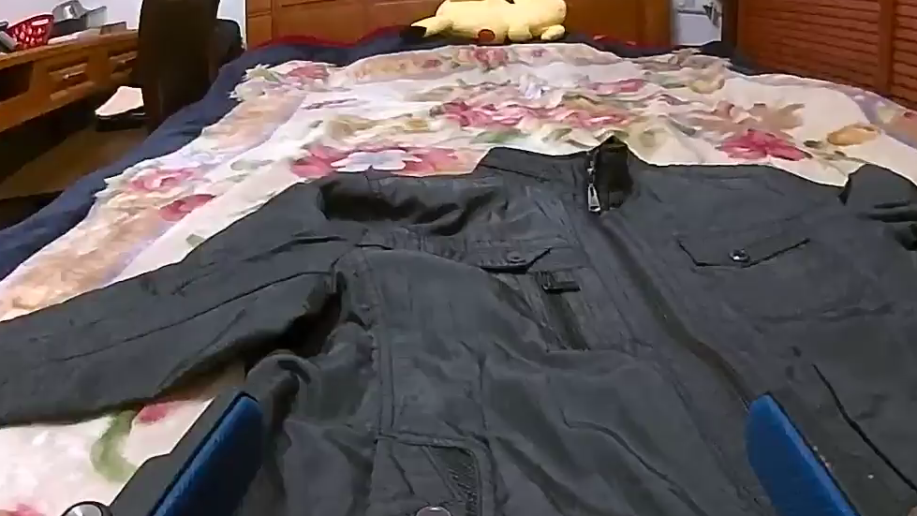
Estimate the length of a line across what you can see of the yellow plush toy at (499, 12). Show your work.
True size ≈ 37.9 cm
Edge pixels: (436, 12), (565, 12)
Size in the image = 565 - 436 = 129 px
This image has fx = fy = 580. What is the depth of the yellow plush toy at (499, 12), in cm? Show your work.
Distance from the camera = focal length × true size / size in the image = 580 × 37.9 / 129 = 170.4 cm
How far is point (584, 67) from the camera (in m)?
1.37
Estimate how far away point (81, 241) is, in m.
0.48
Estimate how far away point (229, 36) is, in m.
1.59
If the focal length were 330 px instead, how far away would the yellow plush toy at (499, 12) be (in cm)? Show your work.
Distance from the camera = focal length × true size / size in the image = 330 × 37.9 / 129 = 97.0 cm
